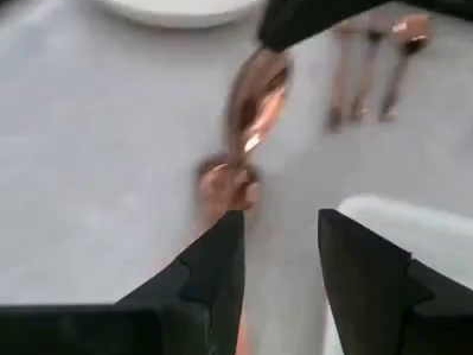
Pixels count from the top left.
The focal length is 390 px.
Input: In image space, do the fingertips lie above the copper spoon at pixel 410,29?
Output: No
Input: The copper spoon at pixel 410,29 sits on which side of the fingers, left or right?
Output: Right
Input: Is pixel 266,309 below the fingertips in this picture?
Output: Yes
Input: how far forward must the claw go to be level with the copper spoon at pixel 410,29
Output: 32.4cm
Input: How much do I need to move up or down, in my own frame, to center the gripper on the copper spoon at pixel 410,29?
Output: 4.9cm up
